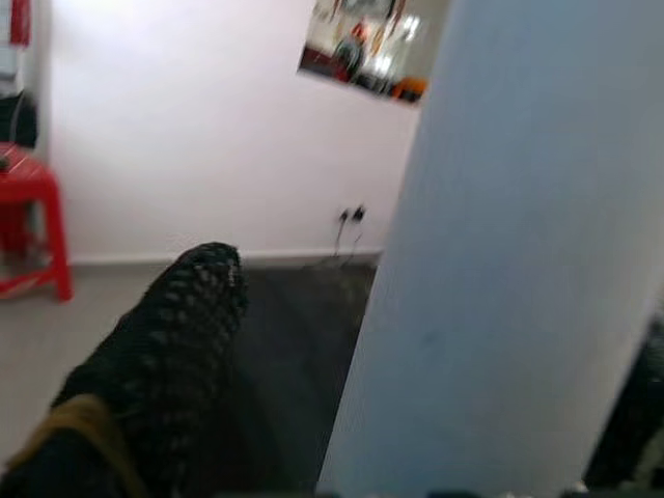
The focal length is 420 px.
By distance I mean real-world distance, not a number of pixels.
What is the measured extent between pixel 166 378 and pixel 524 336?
0.171 feet

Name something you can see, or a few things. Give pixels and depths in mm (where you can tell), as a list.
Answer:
- leg (498,269): 60 mm
- red stool (54,230)

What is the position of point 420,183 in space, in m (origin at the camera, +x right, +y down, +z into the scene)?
(0.013, -0.009, 0.062)

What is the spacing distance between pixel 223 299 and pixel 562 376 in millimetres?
57

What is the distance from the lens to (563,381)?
6.3cm

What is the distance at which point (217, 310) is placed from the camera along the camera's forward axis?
0.247ft

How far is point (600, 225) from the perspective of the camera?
0.180ft

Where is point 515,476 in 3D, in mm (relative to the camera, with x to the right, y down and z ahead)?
(28, 36, 64)

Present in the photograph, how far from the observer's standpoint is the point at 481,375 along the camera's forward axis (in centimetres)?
6.3

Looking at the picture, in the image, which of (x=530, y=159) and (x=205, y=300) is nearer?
(x=530, y=159)

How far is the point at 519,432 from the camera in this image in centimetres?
6.3

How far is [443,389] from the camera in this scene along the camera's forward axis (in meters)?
0.07

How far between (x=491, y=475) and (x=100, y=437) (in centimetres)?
5.6

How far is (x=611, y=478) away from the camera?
0.07m

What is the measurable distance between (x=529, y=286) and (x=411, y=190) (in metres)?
0.02

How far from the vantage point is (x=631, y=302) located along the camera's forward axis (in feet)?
0.19

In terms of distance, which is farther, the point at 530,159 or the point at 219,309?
the point at 219,309
